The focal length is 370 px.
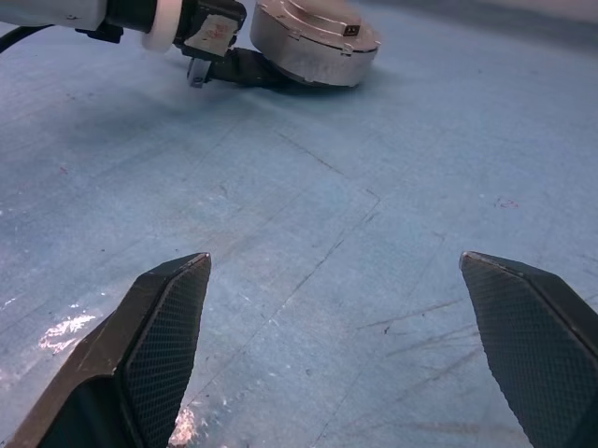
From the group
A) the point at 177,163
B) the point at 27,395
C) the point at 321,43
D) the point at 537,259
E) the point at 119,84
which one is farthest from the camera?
the point at 119,84

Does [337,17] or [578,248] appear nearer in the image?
[578,248]

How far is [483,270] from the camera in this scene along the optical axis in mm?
91

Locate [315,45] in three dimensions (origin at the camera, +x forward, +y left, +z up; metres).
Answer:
(0.242, -0.013, 0.118)

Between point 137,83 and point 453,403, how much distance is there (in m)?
0.283

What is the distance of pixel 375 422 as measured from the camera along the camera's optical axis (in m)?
0.112

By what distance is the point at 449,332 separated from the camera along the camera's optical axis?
0.135 meters

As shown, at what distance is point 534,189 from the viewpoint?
200 mm

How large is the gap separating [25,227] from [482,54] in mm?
401

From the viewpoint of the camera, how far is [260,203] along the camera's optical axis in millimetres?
185

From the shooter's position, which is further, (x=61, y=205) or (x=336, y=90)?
(x=336, y=90)

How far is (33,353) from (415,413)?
0.127 meters

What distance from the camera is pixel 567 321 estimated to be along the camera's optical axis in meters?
0.065

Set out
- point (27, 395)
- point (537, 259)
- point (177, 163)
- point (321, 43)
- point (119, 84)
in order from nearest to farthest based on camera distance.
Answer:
point (27, 395) → point (537, 259) → point (177, 163) → point (321, 43) → point (119, 84)

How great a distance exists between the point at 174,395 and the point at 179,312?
17mm

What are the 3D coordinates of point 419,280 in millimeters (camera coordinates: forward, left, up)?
(152, -51, -23)

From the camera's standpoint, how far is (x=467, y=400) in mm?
117

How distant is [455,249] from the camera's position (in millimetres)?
166

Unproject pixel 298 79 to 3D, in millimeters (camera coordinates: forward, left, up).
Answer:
(261, -2, 103)

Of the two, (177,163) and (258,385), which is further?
(177,163)

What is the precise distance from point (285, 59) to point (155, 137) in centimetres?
10.4

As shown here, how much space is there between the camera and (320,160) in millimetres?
216
